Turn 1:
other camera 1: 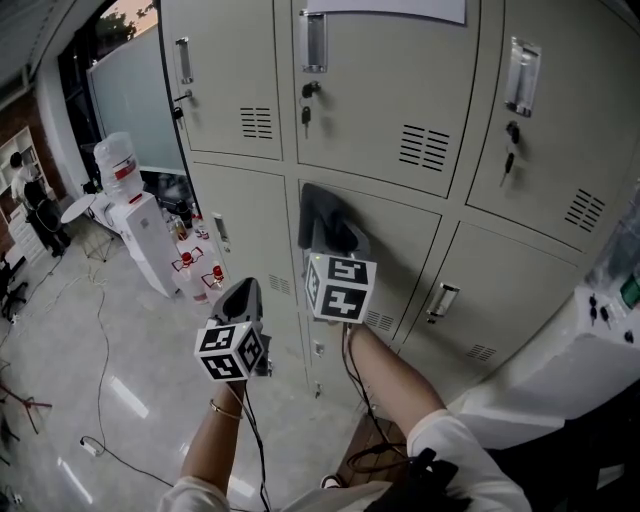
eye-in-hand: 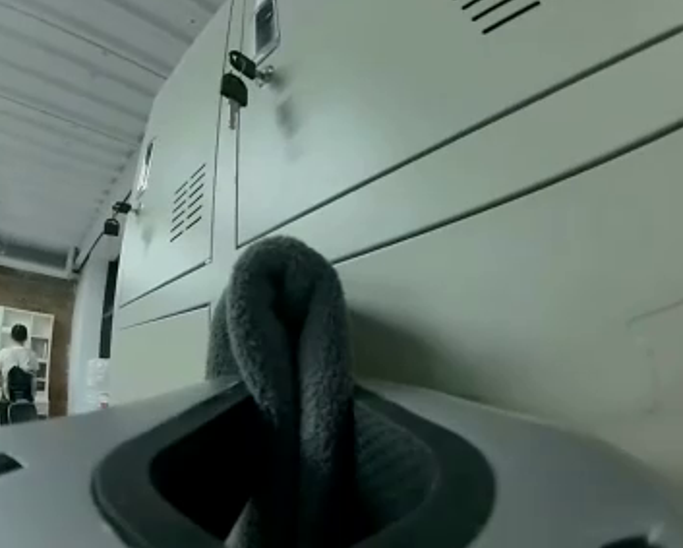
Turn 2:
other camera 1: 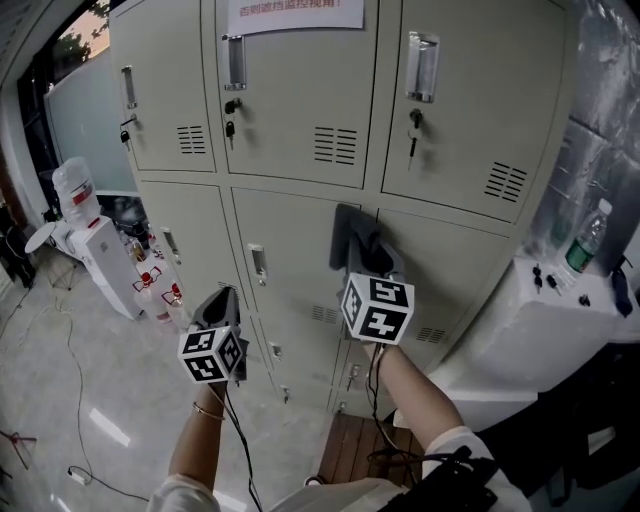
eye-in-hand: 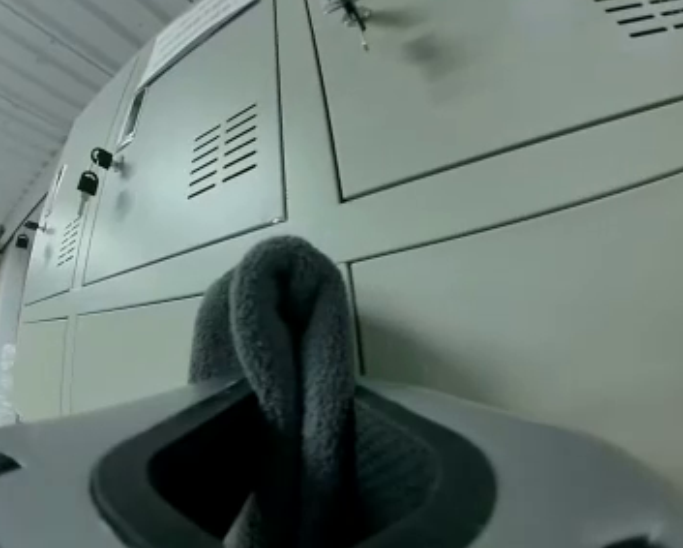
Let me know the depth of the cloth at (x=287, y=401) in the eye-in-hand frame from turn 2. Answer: 0.089 m
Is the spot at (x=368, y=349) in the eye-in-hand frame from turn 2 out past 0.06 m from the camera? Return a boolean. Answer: true
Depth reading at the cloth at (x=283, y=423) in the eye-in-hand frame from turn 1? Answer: 0.087 m
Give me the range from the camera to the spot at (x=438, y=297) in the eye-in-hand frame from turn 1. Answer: 0.105 m
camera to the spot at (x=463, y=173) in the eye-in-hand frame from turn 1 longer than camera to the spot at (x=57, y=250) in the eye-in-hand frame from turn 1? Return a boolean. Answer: false
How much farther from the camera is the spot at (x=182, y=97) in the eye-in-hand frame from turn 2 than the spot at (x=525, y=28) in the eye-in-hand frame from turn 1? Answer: 0.143 m
